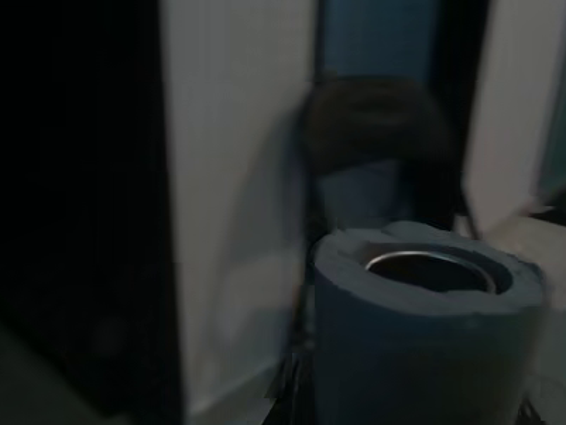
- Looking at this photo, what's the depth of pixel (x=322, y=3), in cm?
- That's 105.6 cm.
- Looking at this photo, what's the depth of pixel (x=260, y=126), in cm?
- That's 102.3 cm.
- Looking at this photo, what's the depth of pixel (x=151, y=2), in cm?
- That's 81.3 cm.
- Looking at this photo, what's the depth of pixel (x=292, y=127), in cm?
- That's 108.7 cm.
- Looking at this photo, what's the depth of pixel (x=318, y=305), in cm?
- That's 6.8 cm.
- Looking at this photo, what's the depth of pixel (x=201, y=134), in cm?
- That's 93.3 cm.
